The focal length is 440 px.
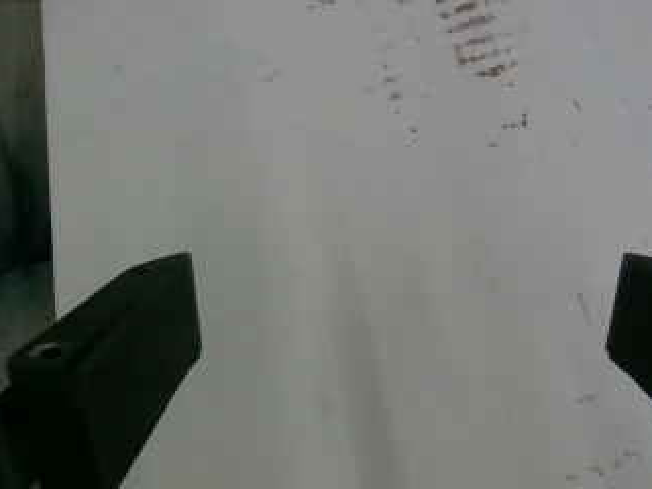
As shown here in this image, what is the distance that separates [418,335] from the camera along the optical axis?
0.196 m

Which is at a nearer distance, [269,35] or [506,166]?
[506,166]

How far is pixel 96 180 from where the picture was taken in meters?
0.235

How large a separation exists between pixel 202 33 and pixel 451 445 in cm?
24.8

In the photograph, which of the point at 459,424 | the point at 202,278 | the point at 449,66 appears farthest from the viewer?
the point at 449,66

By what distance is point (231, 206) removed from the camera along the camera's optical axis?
0.223 m

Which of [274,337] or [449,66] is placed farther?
[449,66]

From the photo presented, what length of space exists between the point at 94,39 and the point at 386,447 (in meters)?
0.266

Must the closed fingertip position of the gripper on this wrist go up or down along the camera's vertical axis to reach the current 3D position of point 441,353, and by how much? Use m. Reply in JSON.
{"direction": "down", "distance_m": 0.042}

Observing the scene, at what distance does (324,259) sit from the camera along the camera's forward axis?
0.210 meters

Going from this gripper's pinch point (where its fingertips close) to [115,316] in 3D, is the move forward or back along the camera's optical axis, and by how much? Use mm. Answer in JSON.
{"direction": "back", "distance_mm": 39}

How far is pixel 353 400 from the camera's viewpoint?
0.191 m

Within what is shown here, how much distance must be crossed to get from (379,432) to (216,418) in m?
0.070

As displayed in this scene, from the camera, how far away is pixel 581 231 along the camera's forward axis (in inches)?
7.94

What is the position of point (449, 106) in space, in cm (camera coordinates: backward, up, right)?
(-22.7, 7.2, 6.5)

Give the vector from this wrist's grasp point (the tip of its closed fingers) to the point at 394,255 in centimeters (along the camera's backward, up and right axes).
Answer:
(-9.6, 0.1, 1.4)

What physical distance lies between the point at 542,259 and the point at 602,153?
2.60 inches

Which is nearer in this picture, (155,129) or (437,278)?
(437,278)

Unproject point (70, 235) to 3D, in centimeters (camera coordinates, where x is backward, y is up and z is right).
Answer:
(-22.7, 0.5, -12.5)

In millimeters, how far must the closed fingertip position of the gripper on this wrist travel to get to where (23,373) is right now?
77

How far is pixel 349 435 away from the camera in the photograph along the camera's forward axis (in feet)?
0.615

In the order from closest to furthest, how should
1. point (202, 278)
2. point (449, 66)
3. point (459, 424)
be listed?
point (459, 424)
point (202, 278)
point (449, 66)

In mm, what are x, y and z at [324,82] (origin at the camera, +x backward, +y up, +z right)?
(-239, 87, 0)

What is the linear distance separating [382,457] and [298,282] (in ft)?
0.275

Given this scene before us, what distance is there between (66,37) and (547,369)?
1.014 ft

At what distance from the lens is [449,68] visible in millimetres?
234

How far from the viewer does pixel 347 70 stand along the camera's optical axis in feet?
0.786
